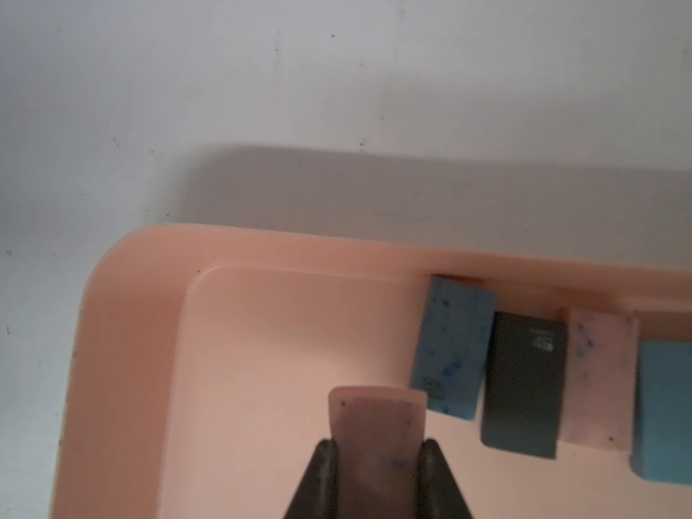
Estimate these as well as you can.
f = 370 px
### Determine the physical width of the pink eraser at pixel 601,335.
25 millimeters

